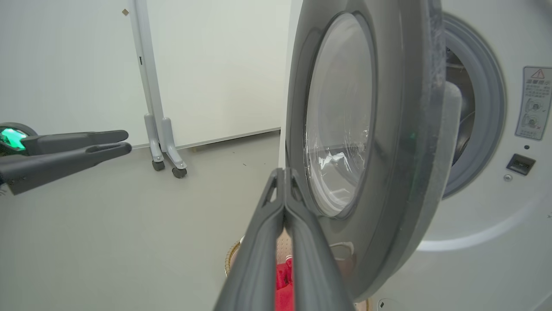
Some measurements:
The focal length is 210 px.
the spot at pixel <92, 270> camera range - 55.6 cm
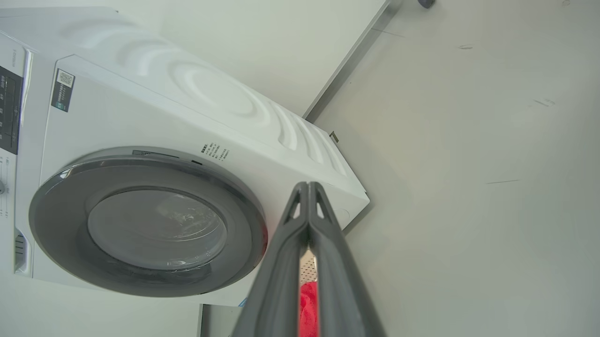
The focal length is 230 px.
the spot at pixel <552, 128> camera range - 38.2 cm
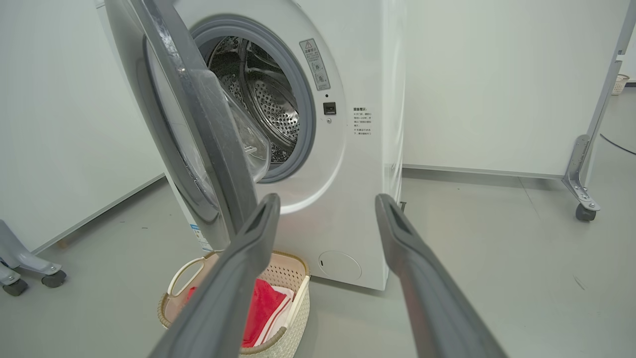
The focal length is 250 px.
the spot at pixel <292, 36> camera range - 37.3 cm
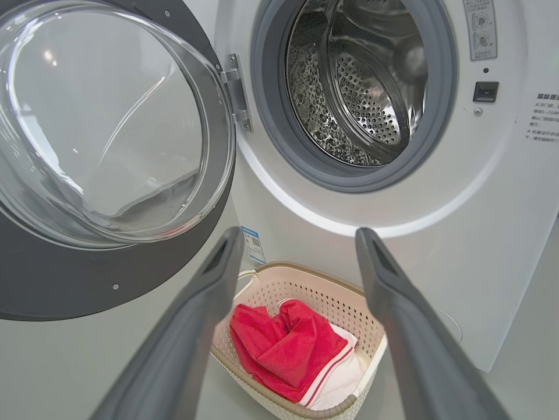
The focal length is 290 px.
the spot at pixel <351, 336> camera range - 52.4 cm
